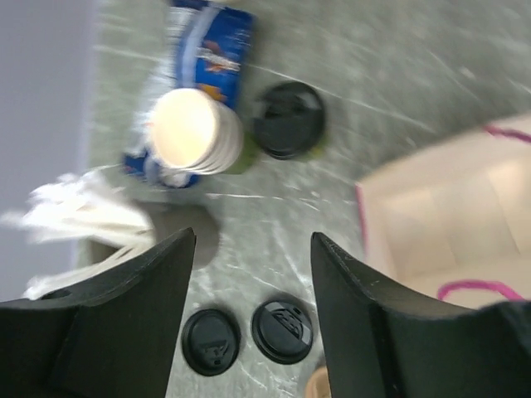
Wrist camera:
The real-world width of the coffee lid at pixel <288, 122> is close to 7.9 cm.
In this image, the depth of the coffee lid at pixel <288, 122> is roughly 35.9 cm.
